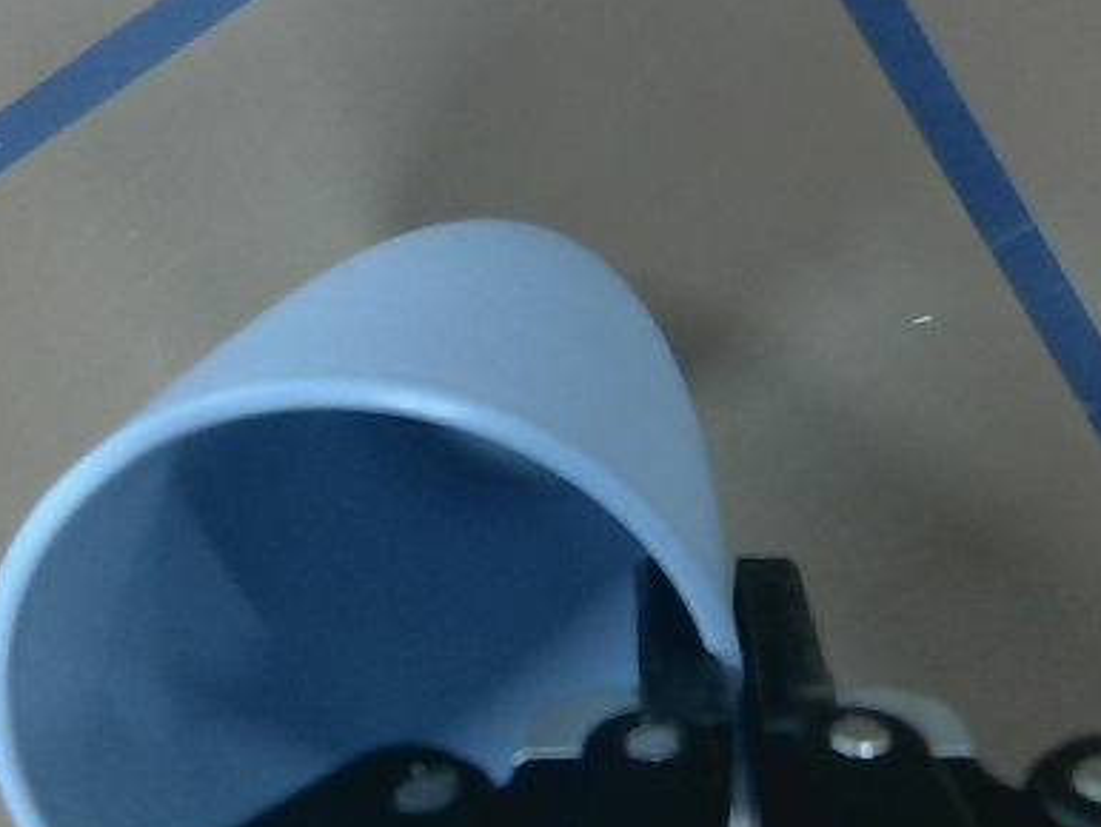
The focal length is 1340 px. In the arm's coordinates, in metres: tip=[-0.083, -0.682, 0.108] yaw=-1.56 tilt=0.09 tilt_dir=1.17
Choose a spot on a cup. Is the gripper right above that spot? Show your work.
Cup: pixel (366, 534)
Going straight down, the gripper lands at: (742, 417)
Gap right in the image ≈ -0.061 m
Gap up in the image ≈ -0.007 m
Image right, in the arm's axes = (cos(yaw), sin(yaw)) = (cos(-1.56), sin(-1.56)) = (0.011, -1.000)
Image up, in the arm's axes = (-sin(yaw), cos(yaw)) = (1.000, 0.011)
Move = gap right · image right + gap up · image up = -0.061 · (0.011, -1.000) + (-0.007) · (1.000, 0.011) = (-0.008, 0.061) m
New position = tip + move = (-0.083, -0.682) + (-0.008, 0.061) = (-0.091, -0.621) m
Length of the move = √((-0.008)² + 0.061²) = 0.062 m
Lined up (within 0.02 m)? 0.062 ≥ 0.02, so no
